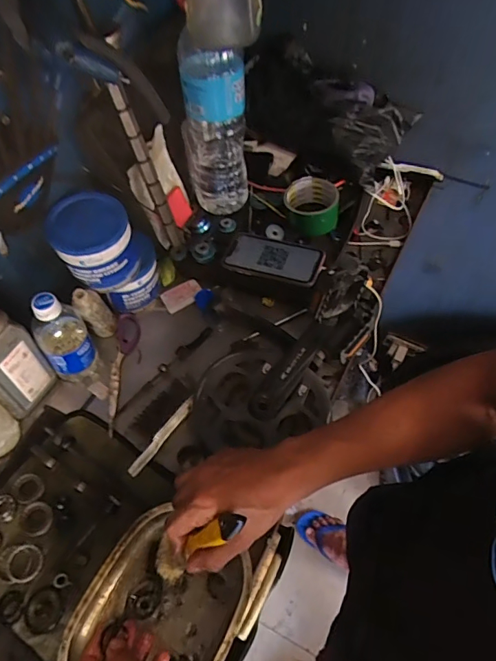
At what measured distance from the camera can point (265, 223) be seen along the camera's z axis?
764mm

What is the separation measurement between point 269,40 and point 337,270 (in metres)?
0.488

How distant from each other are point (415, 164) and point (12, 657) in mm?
951

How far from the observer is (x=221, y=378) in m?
0.609

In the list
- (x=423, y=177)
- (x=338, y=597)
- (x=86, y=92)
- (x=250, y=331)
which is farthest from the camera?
(x=338, y=597)

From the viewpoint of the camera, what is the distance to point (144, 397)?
2.086 ft

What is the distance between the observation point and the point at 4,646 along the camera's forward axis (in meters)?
0.483

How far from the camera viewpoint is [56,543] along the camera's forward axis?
525 mm

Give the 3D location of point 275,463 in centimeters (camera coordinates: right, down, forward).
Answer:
(2.6, 12.8, 43.2)

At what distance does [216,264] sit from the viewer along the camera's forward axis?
0.714 m

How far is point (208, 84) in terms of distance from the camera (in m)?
0.602

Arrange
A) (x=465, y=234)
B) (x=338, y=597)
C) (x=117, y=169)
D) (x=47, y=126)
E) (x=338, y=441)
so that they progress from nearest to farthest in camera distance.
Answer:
1. (x=338, y=441)
2. (x=47, y=126)
3. (x=117, y=169)
4. (x=465, y=234)
5. (x=338, y=597)

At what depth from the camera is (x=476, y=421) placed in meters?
0.427

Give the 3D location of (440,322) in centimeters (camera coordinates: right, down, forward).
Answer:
(52.3, -2.1, 121.7)

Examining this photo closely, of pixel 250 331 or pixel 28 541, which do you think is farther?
pixel 250 331

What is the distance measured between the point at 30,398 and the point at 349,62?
72.0 cm

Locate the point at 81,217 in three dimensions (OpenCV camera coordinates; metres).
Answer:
(-0.215, -0.147, 0.577)

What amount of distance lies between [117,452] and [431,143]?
29.67 inches

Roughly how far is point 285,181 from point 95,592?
25.38 inches

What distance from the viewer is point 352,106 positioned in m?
0.738

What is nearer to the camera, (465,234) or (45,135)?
(45,135)

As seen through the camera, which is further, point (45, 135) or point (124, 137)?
point (124, 137)

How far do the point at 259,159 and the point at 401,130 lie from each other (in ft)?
0.843
